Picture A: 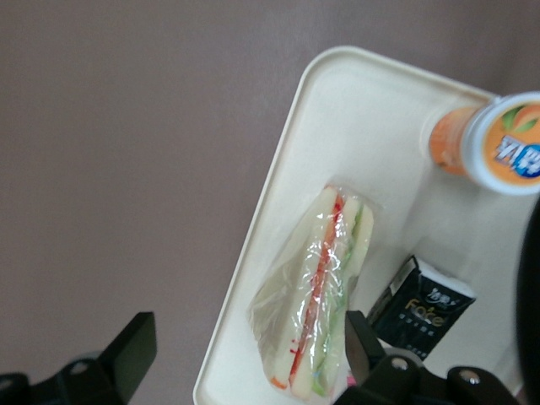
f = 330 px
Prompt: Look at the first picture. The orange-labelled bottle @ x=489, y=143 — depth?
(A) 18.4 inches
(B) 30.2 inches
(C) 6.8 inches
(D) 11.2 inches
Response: C

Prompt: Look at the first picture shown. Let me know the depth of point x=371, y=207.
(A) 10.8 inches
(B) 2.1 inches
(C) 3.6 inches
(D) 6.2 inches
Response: A

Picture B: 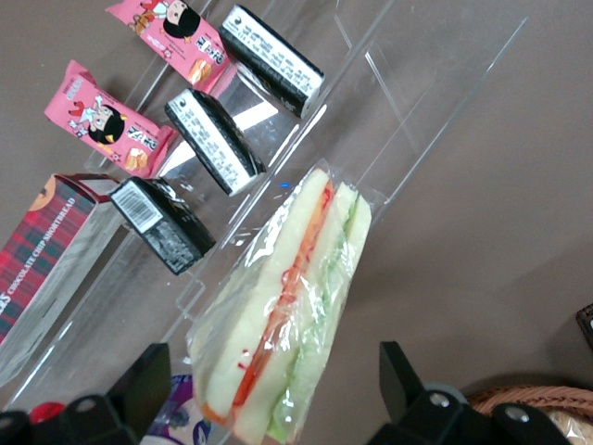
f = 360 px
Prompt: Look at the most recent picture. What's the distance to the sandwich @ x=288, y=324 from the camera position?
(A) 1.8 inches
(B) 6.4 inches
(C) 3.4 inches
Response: B

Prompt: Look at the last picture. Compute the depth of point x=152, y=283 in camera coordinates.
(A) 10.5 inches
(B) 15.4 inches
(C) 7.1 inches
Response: B

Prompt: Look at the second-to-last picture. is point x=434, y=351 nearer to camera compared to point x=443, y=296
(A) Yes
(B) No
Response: B

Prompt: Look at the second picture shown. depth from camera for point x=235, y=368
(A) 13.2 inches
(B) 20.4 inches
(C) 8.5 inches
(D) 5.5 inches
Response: D

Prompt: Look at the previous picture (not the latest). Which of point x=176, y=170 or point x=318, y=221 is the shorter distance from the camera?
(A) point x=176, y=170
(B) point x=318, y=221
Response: B

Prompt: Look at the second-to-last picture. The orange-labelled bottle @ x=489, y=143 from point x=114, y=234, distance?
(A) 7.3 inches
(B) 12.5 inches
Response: B

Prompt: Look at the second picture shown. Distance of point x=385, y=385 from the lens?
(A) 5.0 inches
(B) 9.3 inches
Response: A

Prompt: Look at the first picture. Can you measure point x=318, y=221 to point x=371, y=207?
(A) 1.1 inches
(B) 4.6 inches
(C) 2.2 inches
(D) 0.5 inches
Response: C

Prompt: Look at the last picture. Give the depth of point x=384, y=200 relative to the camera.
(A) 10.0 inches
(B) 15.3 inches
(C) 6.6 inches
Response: B

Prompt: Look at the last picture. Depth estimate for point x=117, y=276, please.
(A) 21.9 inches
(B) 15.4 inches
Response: B

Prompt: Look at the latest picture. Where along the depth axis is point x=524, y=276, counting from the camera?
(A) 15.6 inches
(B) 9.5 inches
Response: A

